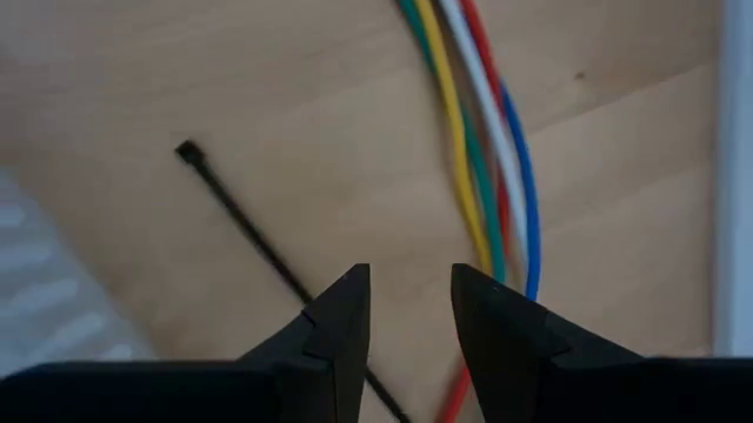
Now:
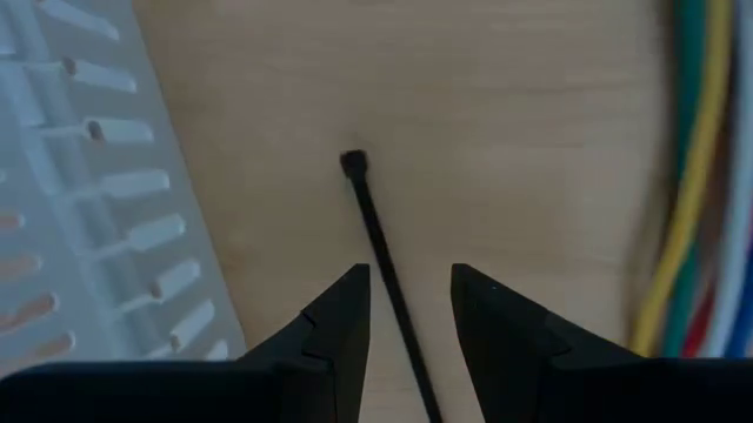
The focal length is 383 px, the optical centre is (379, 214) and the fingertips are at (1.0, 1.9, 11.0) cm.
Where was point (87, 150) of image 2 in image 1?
out of view
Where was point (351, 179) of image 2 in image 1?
[194, 167]
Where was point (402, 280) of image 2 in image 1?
[274, 241]
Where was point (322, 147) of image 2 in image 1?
[160, 148]
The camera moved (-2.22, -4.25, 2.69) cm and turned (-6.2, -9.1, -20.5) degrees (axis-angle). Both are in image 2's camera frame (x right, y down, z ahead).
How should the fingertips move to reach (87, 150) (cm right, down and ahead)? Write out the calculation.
In image 1: out of view, so can't triangulate
Depth by eye ≈ 9.0 cm
Right of the camera = (x - centre x) * depth / focal length = (87 - 379) * 9.0 / 383 = -6.9 cm
Down from the camera = (y - centre y) * depth / focal length = (150 - 214) * 9.0 / 383 = -1.5 cm
From the fingertips = (right, down, depth) - fingertips = (-6.9, -1.5, 9.0) - (1.0, 1.9, 11.0) = (-7.9, -3.4, -2.0) cm
If I closed now, would that point be between the fingertips? no
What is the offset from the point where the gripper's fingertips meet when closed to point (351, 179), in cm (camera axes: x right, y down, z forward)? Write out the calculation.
In image 1: (194, 167)
Lens distortion: small
Without the rotation = (194, 167) rotated by (6.2, 9.1, 20.5) degrees = (293, 79)
Shift in y = 79 - 179 = -100 px
Pixels from centre = 79 - 214 = -135 px
Depth = (focal length * move down - pixels from centre * move ahead) / shift = (383 * (-4.25) - (-135) * 2.69) / (-100) = (-1627.75 - (-363.15)) / (-100) = -1264.6 / (-100) = 12.6 cm
Right of the camera = (x - centre x) * depth / focal length = (351 - 379) * 12.6 / 383 = -0.9 cm
Down from the camera = (y - centre y) * depth / focal length = (179 - 214) * 12.6 / 383 = -1.2 cm
From the fingertips = (right, down, depth) - fingertips = (-0.9, -1.2, 12.6) - (1.0, 1.9, 11.0) = (-1.9, -3.1, 1.6) cm
If I closed now, would that point be between the fingertips? no
